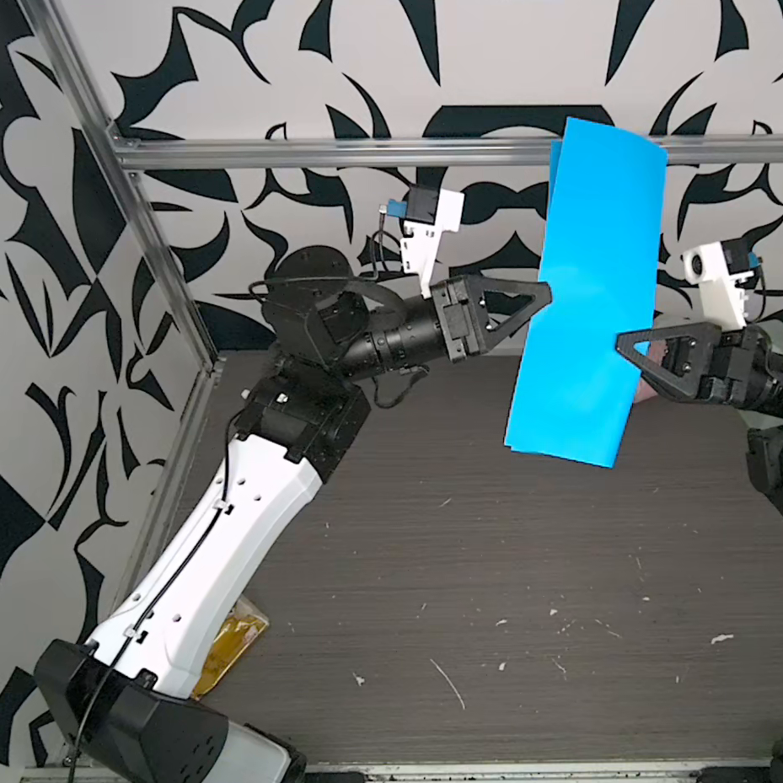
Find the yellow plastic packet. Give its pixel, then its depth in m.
(239, 630), 0.878 m
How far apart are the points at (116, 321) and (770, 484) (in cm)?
94.3
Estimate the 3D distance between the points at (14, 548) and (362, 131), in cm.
71.0
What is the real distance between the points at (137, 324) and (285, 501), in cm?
73.3
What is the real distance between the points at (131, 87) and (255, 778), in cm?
88.8
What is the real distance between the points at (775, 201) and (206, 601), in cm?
100.6
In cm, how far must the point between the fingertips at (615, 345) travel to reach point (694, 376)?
7.1
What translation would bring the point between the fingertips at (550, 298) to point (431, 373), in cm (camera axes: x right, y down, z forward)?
-10.5, 6.5, 1.4
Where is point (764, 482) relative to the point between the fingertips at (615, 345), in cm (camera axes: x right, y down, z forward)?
14.3, 12.1, 3.7
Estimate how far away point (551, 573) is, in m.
0.949
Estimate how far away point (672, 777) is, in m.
0.785
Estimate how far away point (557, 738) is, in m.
0.809
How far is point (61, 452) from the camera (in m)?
0.859
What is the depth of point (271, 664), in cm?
86.6
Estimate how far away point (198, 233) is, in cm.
104.9
